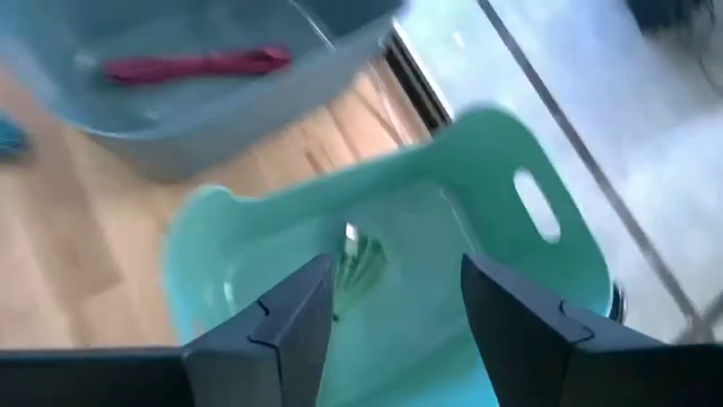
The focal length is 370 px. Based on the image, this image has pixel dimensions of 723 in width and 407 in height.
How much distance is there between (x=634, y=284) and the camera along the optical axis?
1511 mm

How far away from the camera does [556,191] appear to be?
291 millimetres

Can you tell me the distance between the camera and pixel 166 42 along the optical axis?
34.7 cm

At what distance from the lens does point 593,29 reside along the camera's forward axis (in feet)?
6.357

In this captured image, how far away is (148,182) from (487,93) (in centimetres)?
156.6

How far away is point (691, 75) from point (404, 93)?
2500 mm

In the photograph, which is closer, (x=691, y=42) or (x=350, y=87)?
(x=350, y=87)

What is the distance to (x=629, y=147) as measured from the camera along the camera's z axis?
1.738 m

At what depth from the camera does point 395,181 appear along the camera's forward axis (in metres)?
0.352

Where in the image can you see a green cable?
(360, 266)

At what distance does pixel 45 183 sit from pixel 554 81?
1930 mm

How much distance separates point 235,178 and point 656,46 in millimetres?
2595

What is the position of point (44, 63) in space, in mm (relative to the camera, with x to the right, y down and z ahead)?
(-226, -98, 253)

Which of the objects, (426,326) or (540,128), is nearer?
(426,326)

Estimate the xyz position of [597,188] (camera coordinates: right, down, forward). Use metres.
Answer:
(1.019, -0.069, 1.621)

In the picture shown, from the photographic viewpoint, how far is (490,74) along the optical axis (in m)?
1.662

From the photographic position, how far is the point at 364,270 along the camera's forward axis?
329 millimetres
